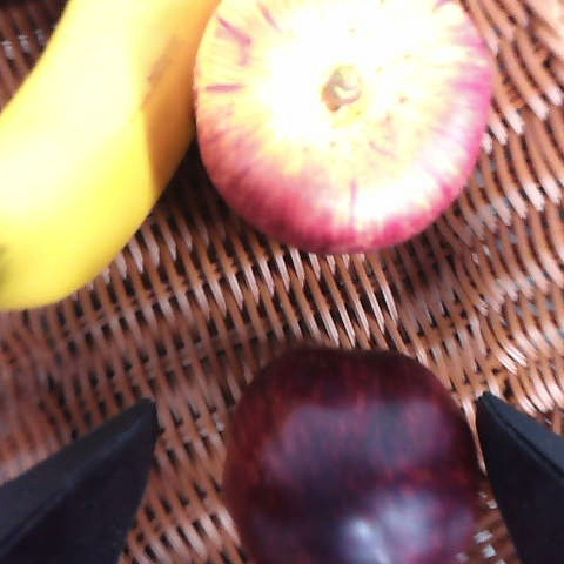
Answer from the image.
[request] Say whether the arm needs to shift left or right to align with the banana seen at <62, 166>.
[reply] Left.
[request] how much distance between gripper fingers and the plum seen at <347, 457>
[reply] 18 mm.
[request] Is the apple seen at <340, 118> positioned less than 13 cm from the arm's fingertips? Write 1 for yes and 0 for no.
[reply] 1
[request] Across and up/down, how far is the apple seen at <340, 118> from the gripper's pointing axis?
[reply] 4 mm right and 64 mm up.
